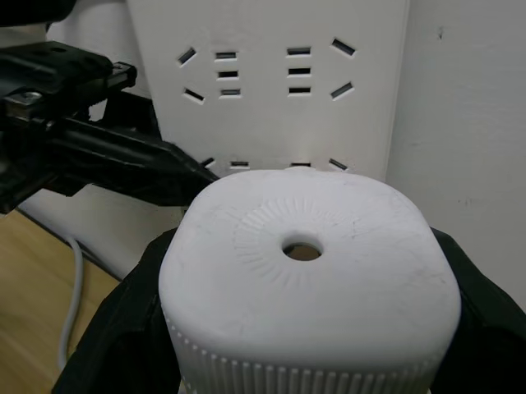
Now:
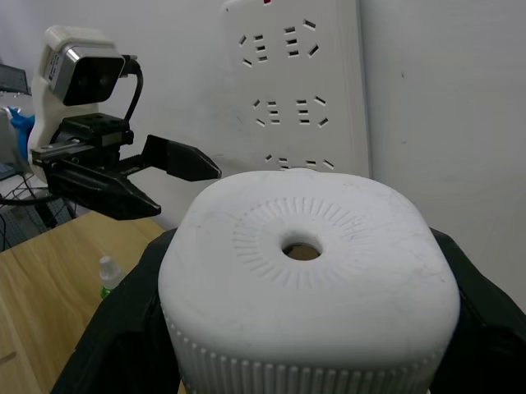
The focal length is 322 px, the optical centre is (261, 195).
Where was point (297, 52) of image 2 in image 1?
out of view
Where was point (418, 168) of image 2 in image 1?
[436, 189]
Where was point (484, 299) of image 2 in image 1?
on the gripper
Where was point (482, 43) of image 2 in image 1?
out of view
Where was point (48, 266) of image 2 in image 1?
out of view
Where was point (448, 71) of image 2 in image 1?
out of view
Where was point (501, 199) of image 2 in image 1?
out of view
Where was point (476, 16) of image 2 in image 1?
out of view
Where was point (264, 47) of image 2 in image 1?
out of view
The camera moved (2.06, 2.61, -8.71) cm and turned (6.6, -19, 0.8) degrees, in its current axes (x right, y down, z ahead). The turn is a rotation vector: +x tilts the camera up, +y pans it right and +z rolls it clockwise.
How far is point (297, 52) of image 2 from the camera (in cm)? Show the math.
In image 1: out of view, so can't triangulate
Depth by eye ≈ 18.7 cm
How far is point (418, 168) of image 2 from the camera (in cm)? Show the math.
In image 1: (436, 189)
Lens distortion: small
Corrected for the turn = (436, 189) rotated by (-6.6, 19, -0.8) degrees = (614, 226)
Disparity in x = 614 − 418 = 196 px
Pixels from centre = 614 − 261 = 353 px
Depth = (focal length × move right − pixels from centre × move ahead) ÷ disparity = (322 × 2.06 − 353 × (-8.71)) ÷ 196 = (663.32 − (-3074.63)) ÷ 196 = 3737.95 ÷ 196 = 19.1 cm
